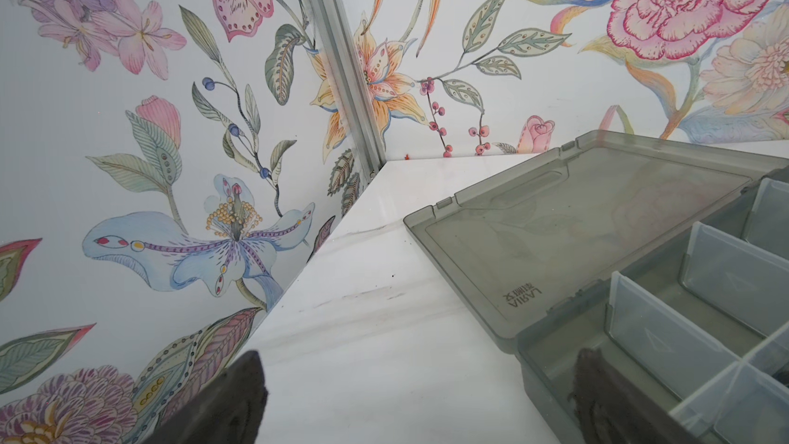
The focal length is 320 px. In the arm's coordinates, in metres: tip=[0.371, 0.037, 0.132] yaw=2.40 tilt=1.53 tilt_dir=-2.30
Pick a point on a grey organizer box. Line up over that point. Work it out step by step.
Grey organizer box: pixel (666, 214)
Spot straight below the gripper: below the picture
Error right in the picture ~ 0.213 m
Error up in the picture ~ 0.185 m
Picture right, in the arm's axes = (cos(yaw), sin(yaw)) = (cos(2.40), sin(2.40)) = (-0.737, 0.675)
Picture up, in the arm's axes = (-sin(yaw), cos(yaw)) = (-0.675, -0.737)
Move = error right * picture right + error up * picture up = 0.213 * (-0.737, 0.675) + 0.185 * (-0.675, -0.737) = (-0.282, 0.007) m
Goal = tip + move = (0.371, 0.037) + (-0.282, 0.007) = (0.089, 0.044) m
Distance to move = sqrt((-0.282)**2 + 0.007**2) = 0.282 m
Lined up before moving (within 0.02 m)? 0.282 >= 0.02, so no
